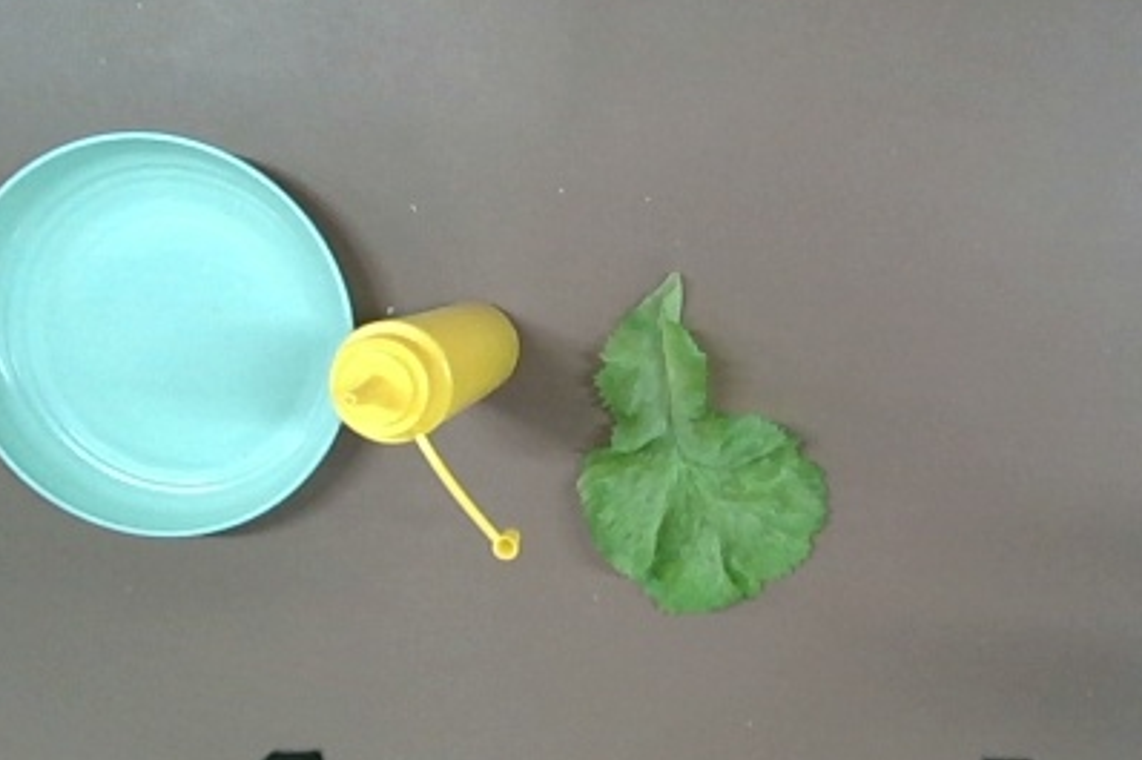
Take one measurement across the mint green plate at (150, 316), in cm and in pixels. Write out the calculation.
Physical size ≈ 19.6 cm
Opposite edges: (120, 528), (174, 139)
Apparent size = √((174 - 120)² + (528 - 139)²) = 393 px
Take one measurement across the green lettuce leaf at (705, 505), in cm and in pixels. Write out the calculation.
Physical size ≈ 14.0 cm
Opposite edges: (602, 365), (764, 584)
Apparent size = √((764 - 602)² + (584 - 365)²) = 272 px
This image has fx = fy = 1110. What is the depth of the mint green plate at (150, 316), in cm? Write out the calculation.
Depth = focal length × physical size / apparent size = 1110 × 19.6 / 393 = 55.4 cm
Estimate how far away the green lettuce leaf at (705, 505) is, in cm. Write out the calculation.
Depth = focal length × physical size / apparent size = 1110 × 14.0 / 272 = 57.1 cm
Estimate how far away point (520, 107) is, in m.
0.543
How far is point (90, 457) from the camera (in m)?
0.562
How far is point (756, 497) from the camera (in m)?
0.562
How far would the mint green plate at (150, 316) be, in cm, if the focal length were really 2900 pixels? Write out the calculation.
Depth = focal length × physical size / apparent size = 2900 × 19.6 / 393 = 144.6 cm
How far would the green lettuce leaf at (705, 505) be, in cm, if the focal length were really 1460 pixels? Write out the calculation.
Depth = focal length × physical size / apparent size = 1460 × 14.0 / 272 = 75.1 cm
